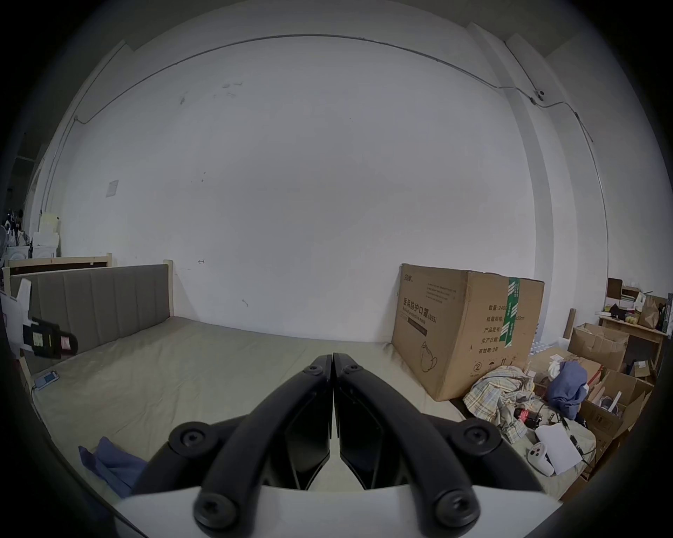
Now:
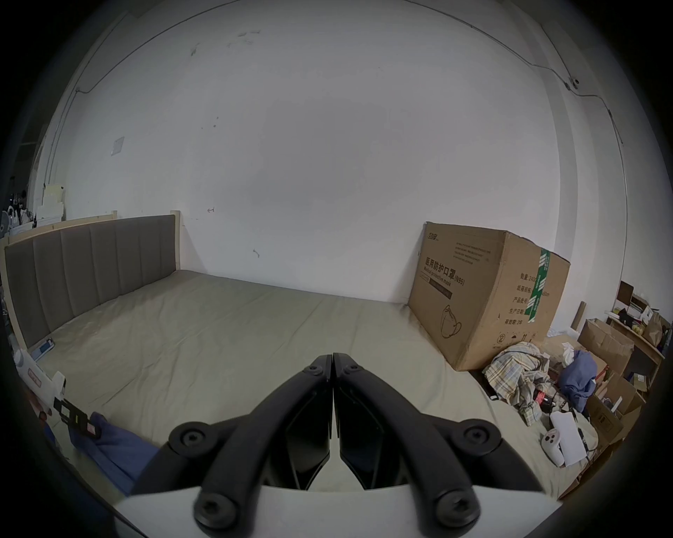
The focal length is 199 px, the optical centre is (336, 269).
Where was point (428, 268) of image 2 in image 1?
[406, 307]
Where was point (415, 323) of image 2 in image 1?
[397, 360]
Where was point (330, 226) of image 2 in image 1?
[312, 275]
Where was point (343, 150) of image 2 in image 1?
[320, 203]
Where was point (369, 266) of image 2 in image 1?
[351, 309]
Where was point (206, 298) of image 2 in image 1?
[200, 345]
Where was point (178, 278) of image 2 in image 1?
[173, 325]
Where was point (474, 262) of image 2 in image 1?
[443, 301]
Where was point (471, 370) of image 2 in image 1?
[451, 399]
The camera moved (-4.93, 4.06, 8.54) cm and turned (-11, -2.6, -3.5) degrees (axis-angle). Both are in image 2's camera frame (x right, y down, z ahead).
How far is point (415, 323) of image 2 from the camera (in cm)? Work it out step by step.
Same point in image 1: (397, 360)
Lens distortion: too large to triangulate
Depth by eye ≈ 90.2 cm
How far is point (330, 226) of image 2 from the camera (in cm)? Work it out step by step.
Same point in image 1: (312, 275)
Lens distortion: small
With the camera's turn undone = (312, 275) rotated by (11, 2.6, 3.5) degrees = (322, 235)
Shift in y = 235 - 226 = 9 px, too small to triangulate
Depth by eye ≈ 104.8 cm
